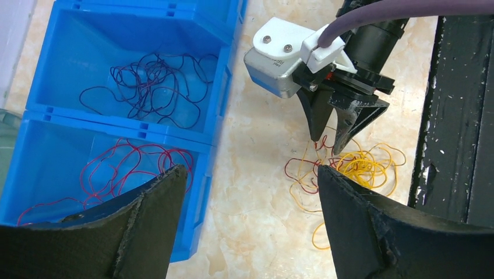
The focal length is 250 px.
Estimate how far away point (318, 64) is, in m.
0.155
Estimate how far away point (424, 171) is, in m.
0.342
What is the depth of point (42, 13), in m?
0.480
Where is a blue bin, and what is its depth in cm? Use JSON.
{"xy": [103, 33], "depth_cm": 38.4}
